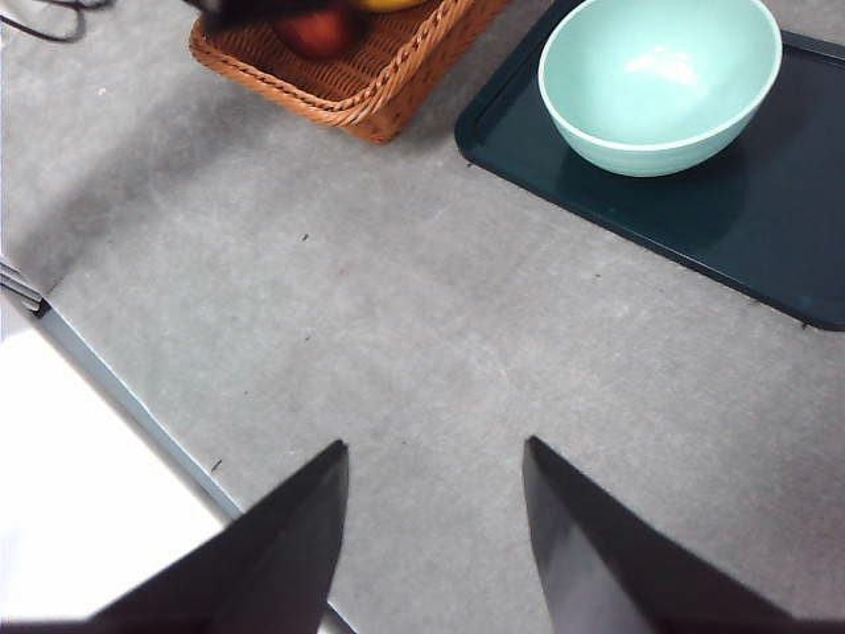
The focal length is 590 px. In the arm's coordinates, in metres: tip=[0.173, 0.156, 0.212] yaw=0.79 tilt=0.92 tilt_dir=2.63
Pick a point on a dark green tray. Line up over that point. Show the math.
Dark green tray: at (753, 218)
Going straight down, the gripper lands at: (562, 563)
Offset right in the picture ≈ 0.120 m
Offset up in the picture ≈ 0.169 m
Picture right, in the arm's axes = (cos(yaw), sin(yaw)) = (cos(0.79), sin(0.79)) = (0.704, 0.710)
Picture up, in the arm's axes = (-sin(yaw), cos(yaw)) = (-0.710, 0.704)
Move = offset right * picture right + offset up * picture up = 0.120 * (0.704, 0.710) + 0.169 * (-0.710, 0.704) = (-0.036, 0.204) m
Goal = tip + move = (0.173, 0.156) + (-0.036, 0.204) = (0.137, 0.360) m
Length of the move = sqrt((-0.036)^2 + 0.204^2) = 0.207 m
Lined up already (within 0.02 m)? 0.207 >= 0.02, so no
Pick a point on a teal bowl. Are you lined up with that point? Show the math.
Teal bowl: at (652, 85)
Going straight down, the gripper lands at: (562, 563)
Offset right in the picture ≈ 0.084 m
Offset up in the picture ≈ 0.270 m
Picture right, in the arm's axes = (cos(yaw), sin(yaw)) = (cos(0.79), sin(0.79)) = (0.704, 0.710)
Picture up, in the arm's axes = (-sin(yaw), cos(yaw)) = (-0.710, 0.704)
Move = offset right * picture right + offset up * picture up = 0.084 * (0.704, 0.710) + 0.270 * (-0.710, 0.704) = (-0.133, 0.250) m
Goal = tip + move = (0.173, 0.156) + (-0.133, 0.250) = (0.040, 0.406) m
Length of the move = sqrt((-0.133)^2 + 0.250^2) = 0.283 m
Lined up (within 0.02 m)? 0.283 >= 0.02, so no
